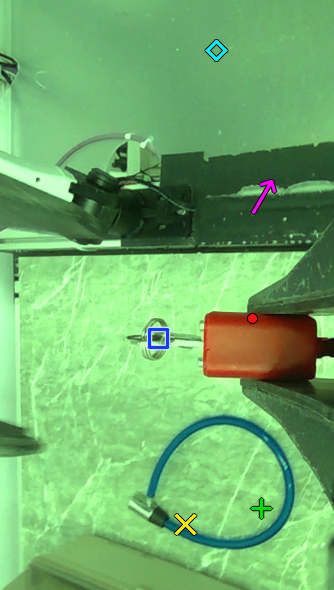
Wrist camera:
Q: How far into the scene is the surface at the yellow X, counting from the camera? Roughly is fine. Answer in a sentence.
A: It's 64 centimeters away.
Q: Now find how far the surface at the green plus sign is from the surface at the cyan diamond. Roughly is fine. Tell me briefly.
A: ~60 centimeters
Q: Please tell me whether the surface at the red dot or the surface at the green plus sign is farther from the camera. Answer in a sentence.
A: It's the surface at the green plus sign.
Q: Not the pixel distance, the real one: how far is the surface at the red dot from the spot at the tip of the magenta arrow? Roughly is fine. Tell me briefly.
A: Looks like 48 centimeters.
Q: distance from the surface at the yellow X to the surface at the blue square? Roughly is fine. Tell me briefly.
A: ~59 centimeters
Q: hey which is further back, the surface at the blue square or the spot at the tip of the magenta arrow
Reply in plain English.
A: The spot at the tip of the magenta arrow, I'd say.
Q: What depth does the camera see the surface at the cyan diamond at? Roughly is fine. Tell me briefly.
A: 61 centimeters.
